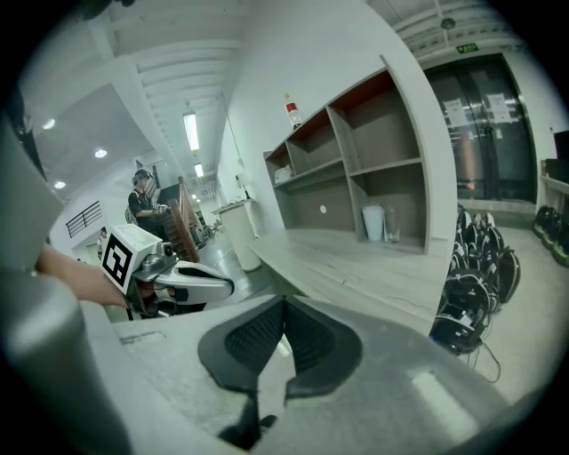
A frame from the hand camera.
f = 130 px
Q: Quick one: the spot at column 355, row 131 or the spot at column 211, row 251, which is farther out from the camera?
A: The spot at column 211, row 251, I'd say.
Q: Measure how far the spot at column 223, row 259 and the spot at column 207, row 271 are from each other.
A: Somewhere around 84.1 inches.
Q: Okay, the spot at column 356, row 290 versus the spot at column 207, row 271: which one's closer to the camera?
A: The spot at column 207, row 271, by the look of it.
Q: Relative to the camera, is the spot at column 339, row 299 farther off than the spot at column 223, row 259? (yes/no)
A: no
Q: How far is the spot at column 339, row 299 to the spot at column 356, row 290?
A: Around 2.1 inches.
